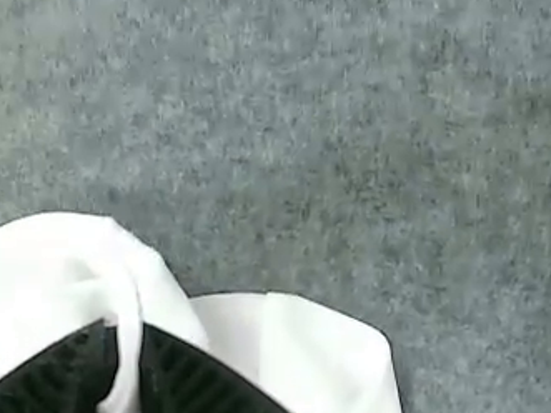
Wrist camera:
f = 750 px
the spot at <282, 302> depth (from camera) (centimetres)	22
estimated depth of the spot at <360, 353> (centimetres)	22
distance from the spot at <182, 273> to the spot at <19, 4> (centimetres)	10
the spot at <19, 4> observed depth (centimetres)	22
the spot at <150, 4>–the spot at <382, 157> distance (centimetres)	8
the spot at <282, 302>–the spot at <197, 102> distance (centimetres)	6
